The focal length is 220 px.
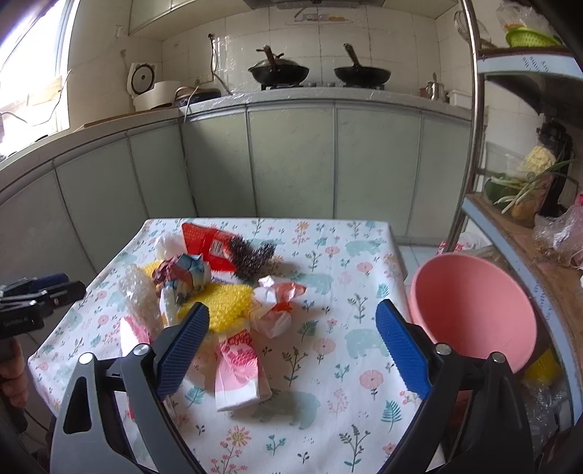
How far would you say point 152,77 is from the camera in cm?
103.8

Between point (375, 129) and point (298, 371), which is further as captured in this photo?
point (375, 129)

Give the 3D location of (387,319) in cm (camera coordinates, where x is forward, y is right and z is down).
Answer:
(9.6, 4.5, 3.8)

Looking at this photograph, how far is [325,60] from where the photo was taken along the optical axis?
1.090 metres

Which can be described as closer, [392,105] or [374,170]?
[392,105]

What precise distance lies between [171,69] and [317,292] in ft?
6.369

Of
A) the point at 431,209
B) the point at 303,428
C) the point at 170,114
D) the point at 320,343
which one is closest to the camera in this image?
the point at 303,428

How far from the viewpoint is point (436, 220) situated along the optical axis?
1.002 m

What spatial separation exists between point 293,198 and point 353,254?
78.6 cm

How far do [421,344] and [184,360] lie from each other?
9.6cm

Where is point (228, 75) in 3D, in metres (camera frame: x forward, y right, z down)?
(1.227, -0.456, -1.173)

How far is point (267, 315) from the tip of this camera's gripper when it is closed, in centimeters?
8.9

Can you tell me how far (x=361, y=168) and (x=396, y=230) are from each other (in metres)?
0.385

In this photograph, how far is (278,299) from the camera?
22.5 centimetres

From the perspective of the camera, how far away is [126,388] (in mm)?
44

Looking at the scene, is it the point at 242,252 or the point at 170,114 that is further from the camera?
the point at 170,114

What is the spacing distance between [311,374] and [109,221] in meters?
0.824

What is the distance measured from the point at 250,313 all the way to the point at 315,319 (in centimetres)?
8.4

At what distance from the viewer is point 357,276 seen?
0.298 metres

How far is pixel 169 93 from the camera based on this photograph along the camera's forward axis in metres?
0.958

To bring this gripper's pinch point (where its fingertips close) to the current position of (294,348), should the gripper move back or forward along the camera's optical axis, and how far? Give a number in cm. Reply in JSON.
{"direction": "forward", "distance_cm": 8.4}

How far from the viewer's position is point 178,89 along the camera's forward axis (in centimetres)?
90.2

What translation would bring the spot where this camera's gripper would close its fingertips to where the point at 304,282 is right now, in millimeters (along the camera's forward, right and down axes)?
(166, 15, 19)

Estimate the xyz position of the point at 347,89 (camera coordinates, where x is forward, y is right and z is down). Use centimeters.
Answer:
(75.1, 22.4, -62.3)

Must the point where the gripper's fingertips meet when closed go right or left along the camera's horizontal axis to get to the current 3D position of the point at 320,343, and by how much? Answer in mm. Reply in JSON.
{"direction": "right", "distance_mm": 28}

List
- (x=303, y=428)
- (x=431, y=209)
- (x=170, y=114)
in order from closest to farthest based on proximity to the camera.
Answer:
(x=303, y=428) → (x=170, y=114) → (x=431, y=209)

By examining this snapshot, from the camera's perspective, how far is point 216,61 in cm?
116.2
